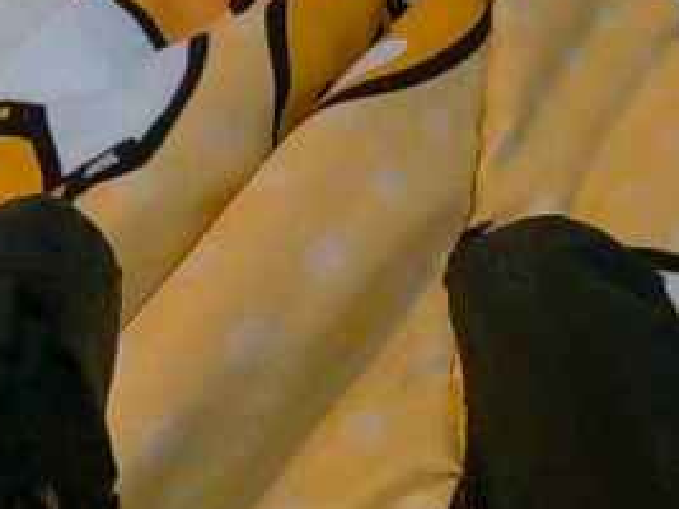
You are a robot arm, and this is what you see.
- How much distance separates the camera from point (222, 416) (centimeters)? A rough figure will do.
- Roughly 22 cm.
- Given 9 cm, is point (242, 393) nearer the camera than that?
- No.
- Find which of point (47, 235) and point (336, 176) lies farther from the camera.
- Point (336, 176).
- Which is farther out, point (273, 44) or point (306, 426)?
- Point (273, 44).
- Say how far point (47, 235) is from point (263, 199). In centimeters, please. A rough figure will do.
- Roughly 15 cm.
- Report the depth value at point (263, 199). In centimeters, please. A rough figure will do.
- Roughly 24 cm.
